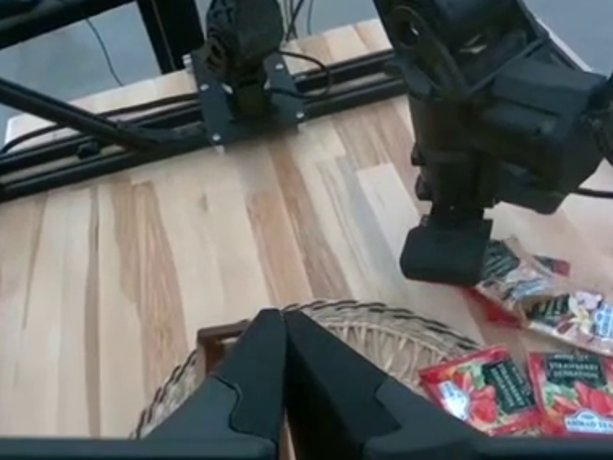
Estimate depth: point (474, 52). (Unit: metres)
0.351 m or so.

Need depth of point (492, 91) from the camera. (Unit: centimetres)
The camera is 35.9 cm from point (492, 91).

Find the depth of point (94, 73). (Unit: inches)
Depth: 87.7 in.

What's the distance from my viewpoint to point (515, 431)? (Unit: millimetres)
It's about 432 mm away.

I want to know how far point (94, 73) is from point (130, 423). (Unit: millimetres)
I get 2123 mm.

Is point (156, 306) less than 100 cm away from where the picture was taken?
Yep.

